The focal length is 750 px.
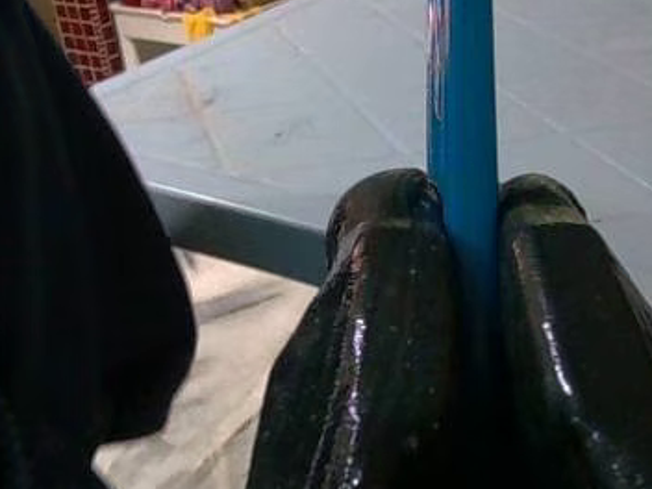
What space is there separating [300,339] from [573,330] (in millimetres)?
23

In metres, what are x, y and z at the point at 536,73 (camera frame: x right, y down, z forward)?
(0.167, -0.137, 0.579)

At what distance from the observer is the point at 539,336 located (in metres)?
0.062

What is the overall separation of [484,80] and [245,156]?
1.350 feet

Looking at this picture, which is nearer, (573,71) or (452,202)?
(452,202)

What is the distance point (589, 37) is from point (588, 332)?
2.181 ft

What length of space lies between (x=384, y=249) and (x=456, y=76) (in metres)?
0.029

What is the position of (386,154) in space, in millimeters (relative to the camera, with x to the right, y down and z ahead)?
(38, -57, 470)

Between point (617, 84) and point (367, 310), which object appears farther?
point (617, 84)

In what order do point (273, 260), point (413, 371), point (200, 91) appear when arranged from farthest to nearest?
point (200, 91), point (273, 260), point (413, 371)

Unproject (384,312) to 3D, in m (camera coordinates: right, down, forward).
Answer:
(0.005, 0.006, 0.063)

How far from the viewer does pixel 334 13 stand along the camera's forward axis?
2.513ft

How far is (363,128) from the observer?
20.11 inches

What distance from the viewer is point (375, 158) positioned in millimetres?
470

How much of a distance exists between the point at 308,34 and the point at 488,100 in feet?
2.141

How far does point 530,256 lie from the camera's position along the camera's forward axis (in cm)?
7.0

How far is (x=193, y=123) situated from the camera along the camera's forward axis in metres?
0.541

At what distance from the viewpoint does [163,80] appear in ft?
2.039

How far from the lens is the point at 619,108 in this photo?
19.91 inches

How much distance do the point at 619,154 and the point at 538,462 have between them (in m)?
0.424

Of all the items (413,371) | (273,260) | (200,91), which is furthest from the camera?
(200,91)

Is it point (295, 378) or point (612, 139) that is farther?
point (612, 139)

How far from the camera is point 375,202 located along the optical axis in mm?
82
